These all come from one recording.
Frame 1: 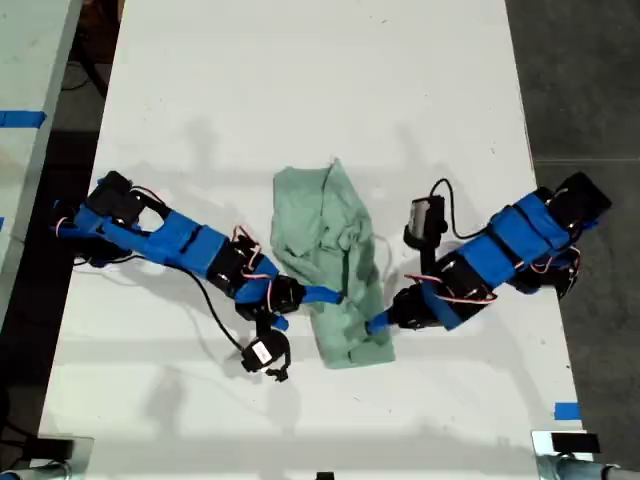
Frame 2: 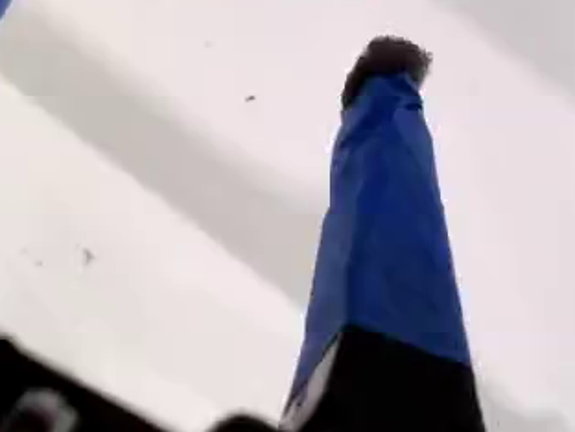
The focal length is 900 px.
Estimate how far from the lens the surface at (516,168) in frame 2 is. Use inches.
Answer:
9.8 inches, roughly.
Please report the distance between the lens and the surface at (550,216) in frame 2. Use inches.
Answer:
The surface at (550,216) in frame 2 sits about 10.2 inches away.
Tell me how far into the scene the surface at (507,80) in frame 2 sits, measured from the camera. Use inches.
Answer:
Roughly 9.1 inches from the viewpoint.
